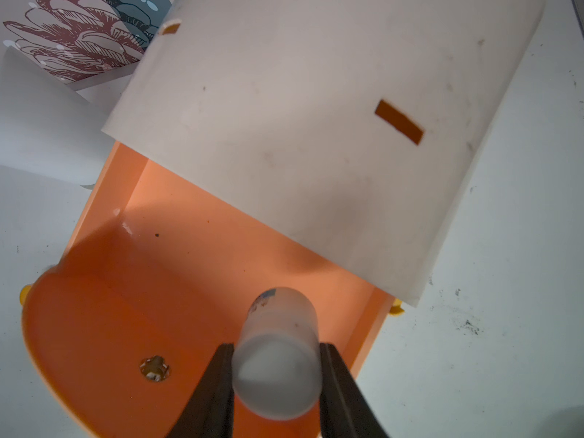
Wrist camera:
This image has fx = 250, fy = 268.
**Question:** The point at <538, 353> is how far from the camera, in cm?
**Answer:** 29.4 centimeters

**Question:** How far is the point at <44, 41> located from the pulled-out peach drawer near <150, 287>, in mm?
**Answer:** 490 millimeters

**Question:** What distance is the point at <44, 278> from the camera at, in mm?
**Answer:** 144 millimeters

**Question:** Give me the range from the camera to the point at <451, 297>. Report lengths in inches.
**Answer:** 12.2 inches

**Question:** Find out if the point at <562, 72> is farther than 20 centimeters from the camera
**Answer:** yes

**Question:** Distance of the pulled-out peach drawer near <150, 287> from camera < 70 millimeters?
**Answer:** no

